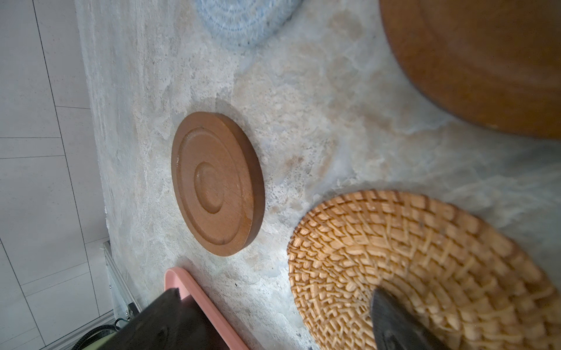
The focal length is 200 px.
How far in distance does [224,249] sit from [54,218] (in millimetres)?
567

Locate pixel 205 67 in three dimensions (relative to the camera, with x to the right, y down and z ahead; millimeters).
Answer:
(-48, -85, 148)

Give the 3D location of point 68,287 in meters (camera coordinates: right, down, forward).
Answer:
(-0.565, 0.255, 0.549)

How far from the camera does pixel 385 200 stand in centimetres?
8.5

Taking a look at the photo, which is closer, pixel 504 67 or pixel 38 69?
pixel 504 67

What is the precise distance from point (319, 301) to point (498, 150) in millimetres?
101

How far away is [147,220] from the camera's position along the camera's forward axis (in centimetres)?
29.5

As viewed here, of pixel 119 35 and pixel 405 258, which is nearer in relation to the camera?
pixel 405 258

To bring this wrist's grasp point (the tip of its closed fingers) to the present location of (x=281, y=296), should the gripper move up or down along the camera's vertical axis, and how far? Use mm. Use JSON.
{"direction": "down", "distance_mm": 23}

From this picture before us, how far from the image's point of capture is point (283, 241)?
132 mm

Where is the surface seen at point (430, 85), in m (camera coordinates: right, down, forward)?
(0.052, -0.032, 0.064)

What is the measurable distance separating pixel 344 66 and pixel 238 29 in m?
0.067

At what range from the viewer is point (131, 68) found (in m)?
0.231

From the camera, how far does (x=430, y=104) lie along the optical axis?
7.3 cm

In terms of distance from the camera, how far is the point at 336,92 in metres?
0.093

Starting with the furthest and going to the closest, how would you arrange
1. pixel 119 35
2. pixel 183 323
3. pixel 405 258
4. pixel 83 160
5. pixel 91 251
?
pixel 91 251 > pixel 83 160 > pixel 119 35 > pixel 183 323 > pixel 405 258

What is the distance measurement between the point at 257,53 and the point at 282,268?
0.427ft

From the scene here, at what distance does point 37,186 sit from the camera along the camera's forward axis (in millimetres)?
426

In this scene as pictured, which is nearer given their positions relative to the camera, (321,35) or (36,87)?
(321,35)

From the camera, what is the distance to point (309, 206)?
0.376ft

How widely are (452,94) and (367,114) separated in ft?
0.095

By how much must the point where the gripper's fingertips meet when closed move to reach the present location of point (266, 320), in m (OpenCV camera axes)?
(-0.002, 0.049, 0.065)

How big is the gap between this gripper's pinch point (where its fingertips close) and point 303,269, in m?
0.032

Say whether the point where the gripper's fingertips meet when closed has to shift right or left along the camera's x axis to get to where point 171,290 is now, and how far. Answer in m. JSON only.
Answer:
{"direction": "left", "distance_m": 0.045}

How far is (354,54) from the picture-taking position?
0.280 ft

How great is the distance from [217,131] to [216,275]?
0.134 metres

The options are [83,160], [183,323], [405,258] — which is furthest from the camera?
[83,160]
